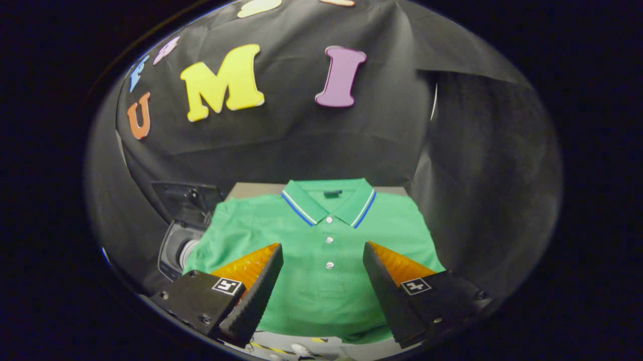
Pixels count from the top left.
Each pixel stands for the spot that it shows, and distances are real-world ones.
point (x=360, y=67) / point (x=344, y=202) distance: 51.6 centimetres
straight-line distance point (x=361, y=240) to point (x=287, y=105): 53.9 centimetres
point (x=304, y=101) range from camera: 49.3 centimetres
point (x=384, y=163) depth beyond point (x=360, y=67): 18.5 centimetres
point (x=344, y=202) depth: 22.2 centimetres
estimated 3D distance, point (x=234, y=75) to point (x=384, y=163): 68.5 centimetres
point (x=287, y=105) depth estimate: 49.9 centimetres
